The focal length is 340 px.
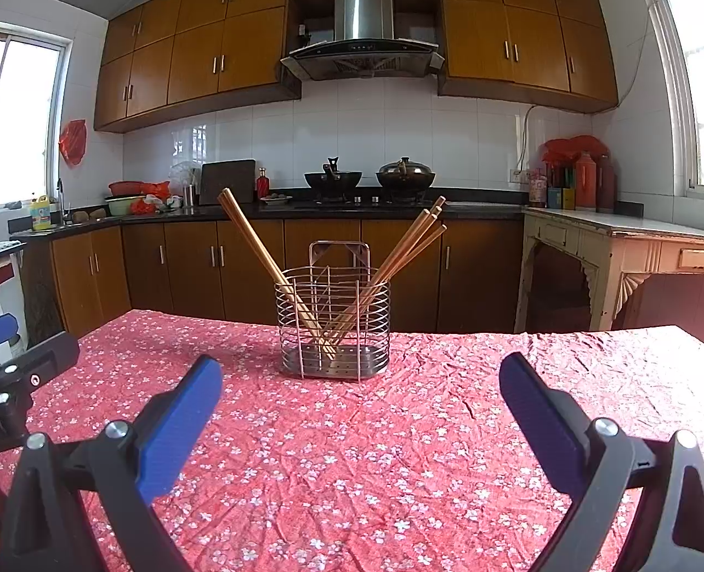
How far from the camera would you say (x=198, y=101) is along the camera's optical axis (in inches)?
68.71

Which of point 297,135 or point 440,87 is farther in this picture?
point 297,135

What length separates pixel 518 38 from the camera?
1.327 metres

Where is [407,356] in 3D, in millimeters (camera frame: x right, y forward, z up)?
(81, 491, -106)

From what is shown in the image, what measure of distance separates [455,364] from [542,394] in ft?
1.327

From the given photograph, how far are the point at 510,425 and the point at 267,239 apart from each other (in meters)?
1.496

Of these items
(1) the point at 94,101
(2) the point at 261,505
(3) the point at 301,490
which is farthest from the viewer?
(1) the point at 94,101

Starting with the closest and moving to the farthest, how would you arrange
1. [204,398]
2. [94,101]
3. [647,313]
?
[204,398] < [647,313] < [94,101]

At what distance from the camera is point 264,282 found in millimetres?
1710

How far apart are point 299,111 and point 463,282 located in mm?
1489

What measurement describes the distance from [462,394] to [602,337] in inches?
13.74

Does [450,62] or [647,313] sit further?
[450,62]

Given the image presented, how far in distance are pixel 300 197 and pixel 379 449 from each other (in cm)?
195.9

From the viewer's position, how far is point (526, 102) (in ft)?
5.645

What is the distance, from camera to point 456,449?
29.9 cm

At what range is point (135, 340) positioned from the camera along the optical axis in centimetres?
50.7

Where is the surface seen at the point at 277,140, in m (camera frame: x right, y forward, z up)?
(-0.502, 2.045, 0.957)

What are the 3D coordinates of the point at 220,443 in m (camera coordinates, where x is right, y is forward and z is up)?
(-0.136, 0.303, -0.165)

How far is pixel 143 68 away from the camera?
164.2cm

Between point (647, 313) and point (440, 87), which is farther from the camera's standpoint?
point (440, 87)

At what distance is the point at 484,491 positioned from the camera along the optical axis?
24.0 cm

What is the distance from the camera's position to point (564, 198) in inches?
66.24

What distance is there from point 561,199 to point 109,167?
3.304m
